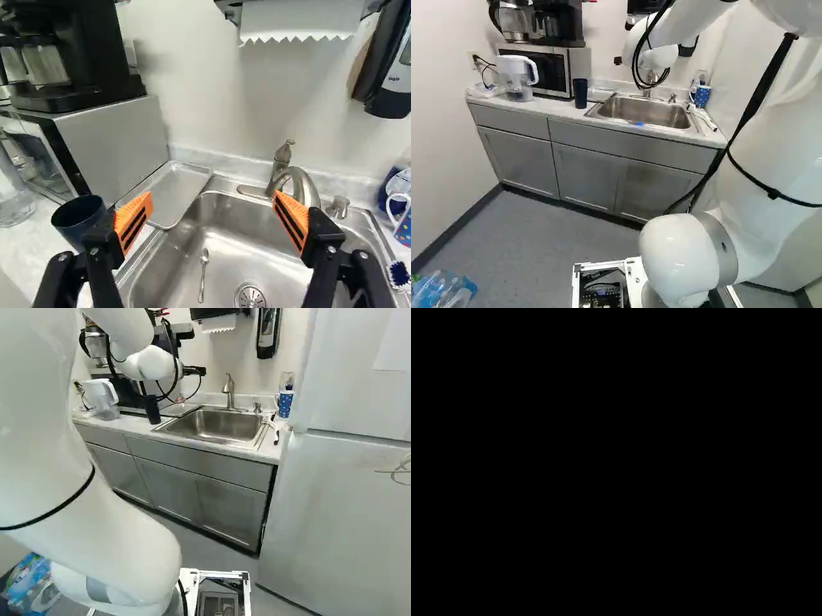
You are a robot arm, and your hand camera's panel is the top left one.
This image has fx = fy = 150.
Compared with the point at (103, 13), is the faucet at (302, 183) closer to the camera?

yep

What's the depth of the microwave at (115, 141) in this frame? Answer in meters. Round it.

approx. 0.46 meters

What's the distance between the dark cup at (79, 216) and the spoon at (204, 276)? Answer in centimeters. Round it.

approx. 42 centimeters

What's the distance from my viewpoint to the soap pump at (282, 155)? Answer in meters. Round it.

approx. 0.45 meters

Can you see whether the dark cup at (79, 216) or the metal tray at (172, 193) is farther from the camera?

the metal tray

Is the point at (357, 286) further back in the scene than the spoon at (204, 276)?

nope

